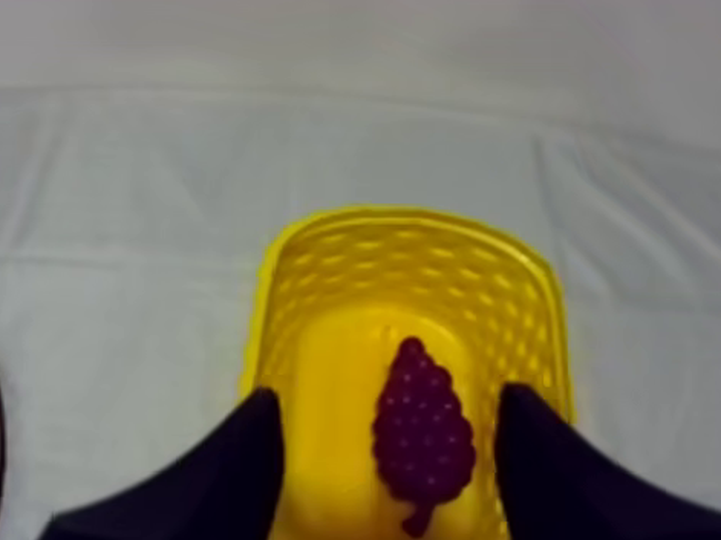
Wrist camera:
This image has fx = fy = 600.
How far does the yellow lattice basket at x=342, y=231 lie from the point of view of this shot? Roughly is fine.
36 cm

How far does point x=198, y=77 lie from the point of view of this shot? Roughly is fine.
53 cm

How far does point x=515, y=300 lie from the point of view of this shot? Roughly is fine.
38 cm

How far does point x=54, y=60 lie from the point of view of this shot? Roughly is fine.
51 cm

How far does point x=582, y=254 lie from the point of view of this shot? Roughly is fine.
49 cm

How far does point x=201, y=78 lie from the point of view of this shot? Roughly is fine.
54 cm

